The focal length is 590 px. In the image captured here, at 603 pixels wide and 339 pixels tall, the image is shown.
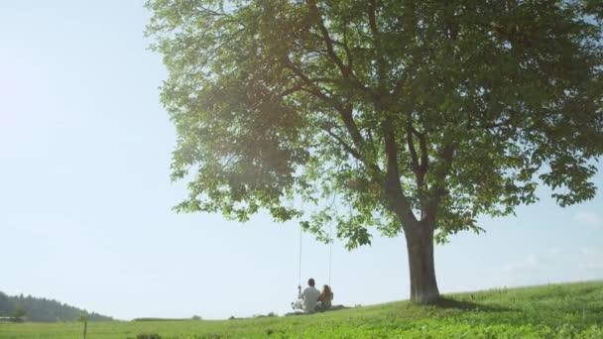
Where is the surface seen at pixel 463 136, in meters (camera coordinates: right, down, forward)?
(5.57, -1.14, 20.12)

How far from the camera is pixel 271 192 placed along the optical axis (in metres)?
24.6

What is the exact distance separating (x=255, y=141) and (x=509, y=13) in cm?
1096

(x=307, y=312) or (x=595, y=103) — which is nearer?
(x=595, y=103)

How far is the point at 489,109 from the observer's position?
19922 millimetres

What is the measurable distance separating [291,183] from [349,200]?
287 cm

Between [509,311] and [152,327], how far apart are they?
49.0 ft

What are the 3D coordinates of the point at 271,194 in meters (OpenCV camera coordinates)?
(-1.28, 1.07, 24.73)

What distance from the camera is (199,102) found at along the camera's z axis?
24734 mm

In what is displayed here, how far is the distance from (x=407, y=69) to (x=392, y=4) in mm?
2524

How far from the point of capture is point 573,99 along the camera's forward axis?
76.9ft

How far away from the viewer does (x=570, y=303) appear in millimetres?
23875

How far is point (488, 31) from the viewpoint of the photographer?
75.9ft

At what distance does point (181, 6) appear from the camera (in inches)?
1027

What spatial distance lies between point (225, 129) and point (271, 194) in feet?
11.1

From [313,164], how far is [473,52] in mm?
9492

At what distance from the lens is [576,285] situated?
28.0 m

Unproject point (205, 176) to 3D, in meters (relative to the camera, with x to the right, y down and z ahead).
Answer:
(-4.14, 0.32, 25.34)

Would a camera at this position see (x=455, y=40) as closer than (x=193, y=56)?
Yes

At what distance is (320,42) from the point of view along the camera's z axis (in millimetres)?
26469

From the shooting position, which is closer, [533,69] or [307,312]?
[533,69]
